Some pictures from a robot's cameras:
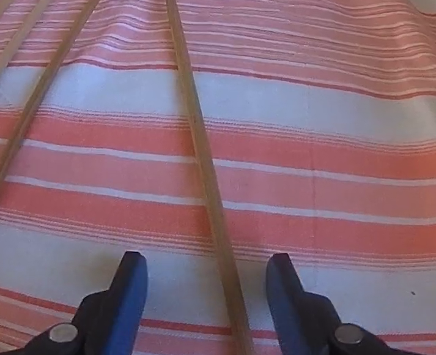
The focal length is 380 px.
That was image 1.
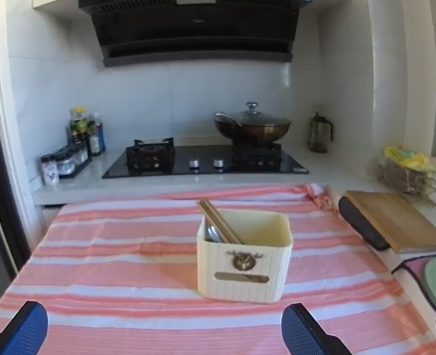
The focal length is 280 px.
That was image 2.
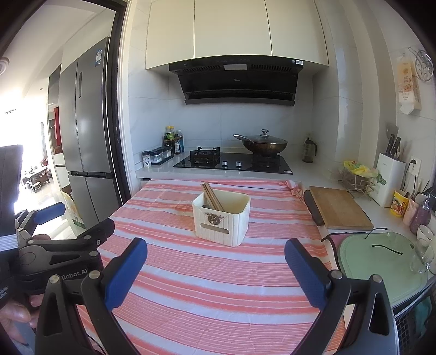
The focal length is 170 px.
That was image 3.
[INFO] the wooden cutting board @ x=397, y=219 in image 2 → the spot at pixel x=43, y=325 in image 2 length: 77.7 cm
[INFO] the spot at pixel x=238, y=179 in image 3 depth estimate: 86.8 cm
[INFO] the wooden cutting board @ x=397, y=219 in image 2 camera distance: 63.0 cm
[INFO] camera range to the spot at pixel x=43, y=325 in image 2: 8.4 cm
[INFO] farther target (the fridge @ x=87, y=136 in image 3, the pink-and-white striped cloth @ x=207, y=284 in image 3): the fridge
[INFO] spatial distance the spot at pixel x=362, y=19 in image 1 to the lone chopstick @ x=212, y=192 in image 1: 13.8 cm
